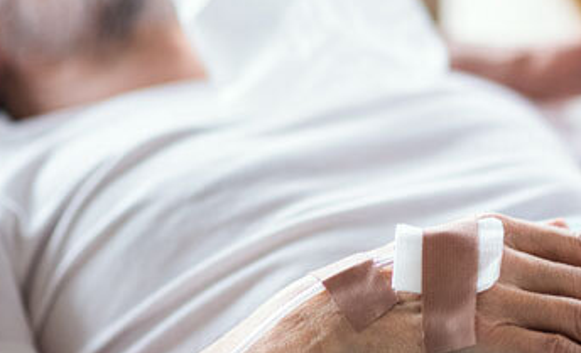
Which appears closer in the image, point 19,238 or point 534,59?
point 19,238

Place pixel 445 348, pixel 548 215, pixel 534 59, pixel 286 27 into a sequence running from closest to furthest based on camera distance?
pixel 445 348, pixel 548 215, pixel 286 27, pixel 534 59

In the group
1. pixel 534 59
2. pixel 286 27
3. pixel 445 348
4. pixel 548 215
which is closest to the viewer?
pixel 445 348

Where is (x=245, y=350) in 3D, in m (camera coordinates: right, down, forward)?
(-0.03, 0.11, 0.73)

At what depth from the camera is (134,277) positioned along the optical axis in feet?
3.04

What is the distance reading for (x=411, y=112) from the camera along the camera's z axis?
3.52ft

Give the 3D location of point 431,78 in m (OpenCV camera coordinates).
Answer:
(0.14, -0.10, 1.14)

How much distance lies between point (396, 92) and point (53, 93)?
0.39 meters

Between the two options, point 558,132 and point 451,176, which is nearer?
point 451,176

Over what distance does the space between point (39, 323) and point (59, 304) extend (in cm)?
2

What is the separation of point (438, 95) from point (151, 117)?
0.91 ft

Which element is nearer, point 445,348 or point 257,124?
point 445,348

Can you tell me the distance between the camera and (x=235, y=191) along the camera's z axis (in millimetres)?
957

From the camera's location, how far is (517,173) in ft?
3.15

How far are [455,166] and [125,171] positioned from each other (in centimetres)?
29

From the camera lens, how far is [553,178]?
96cm

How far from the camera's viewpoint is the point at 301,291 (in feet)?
2.40

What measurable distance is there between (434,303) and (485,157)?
341 millimetres

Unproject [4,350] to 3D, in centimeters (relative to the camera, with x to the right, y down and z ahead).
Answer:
(-21, 13, 89)

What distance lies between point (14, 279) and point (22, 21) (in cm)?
39

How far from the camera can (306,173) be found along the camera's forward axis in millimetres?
990

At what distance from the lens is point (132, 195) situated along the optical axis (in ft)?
3.22

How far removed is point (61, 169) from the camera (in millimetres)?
1063
